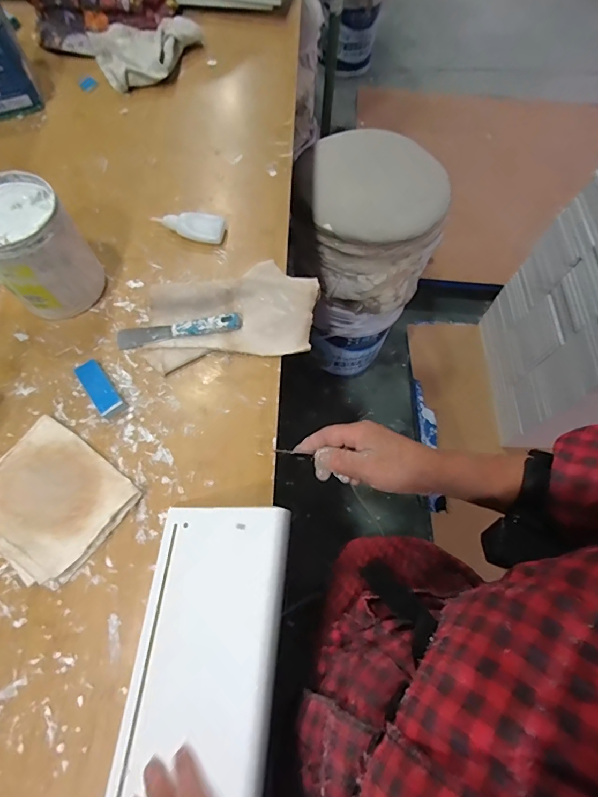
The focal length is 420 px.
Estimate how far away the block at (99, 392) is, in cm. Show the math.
Edges: (84, 363), (115, 413)
Actual span ≈ 6.4 cm
Span in the image = √((115 − 84)² + (413 − 363)²) = 59 px
Depth = focal length × actual span / span in the image = 420 × 6.4 / 59 = 45.6 cm
